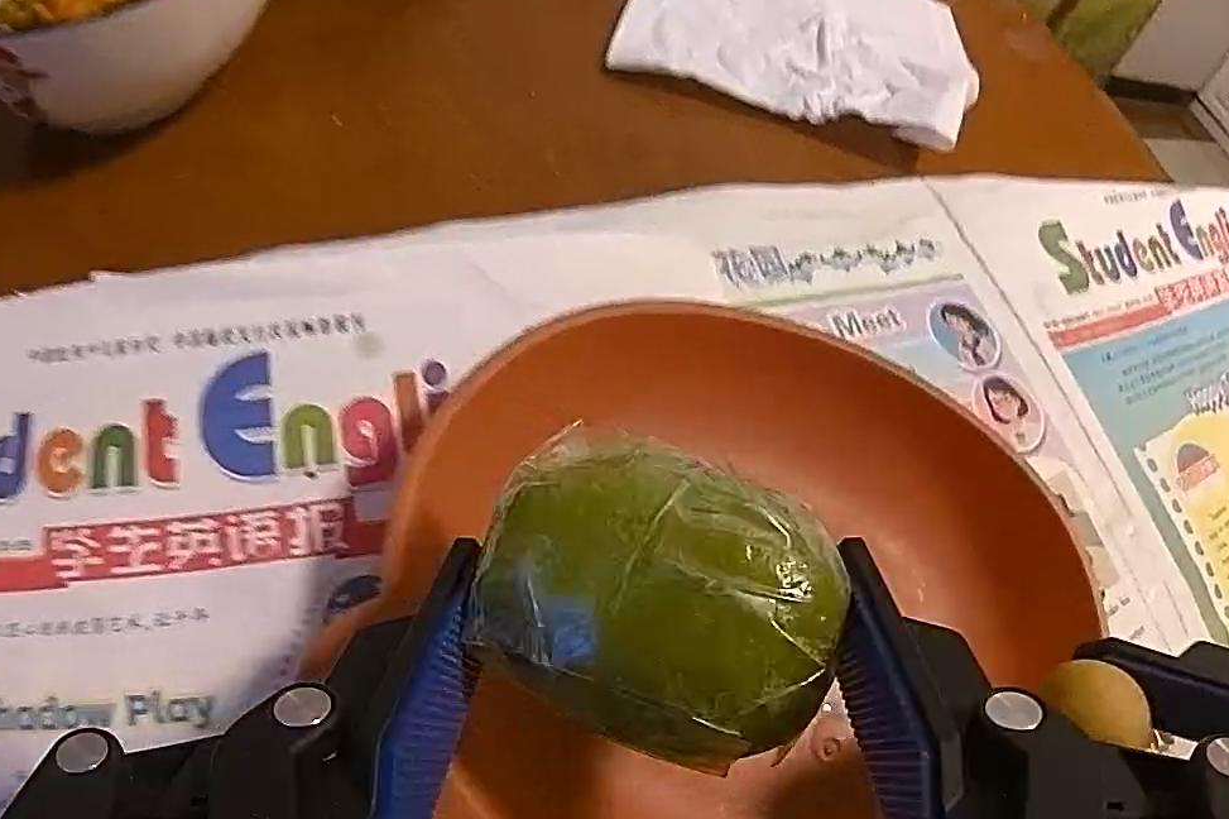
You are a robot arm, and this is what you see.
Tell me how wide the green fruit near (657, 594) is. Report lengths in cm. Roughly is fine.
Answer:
5 cm
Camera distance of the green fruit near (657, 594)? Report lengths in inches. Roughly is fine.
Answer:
4 in
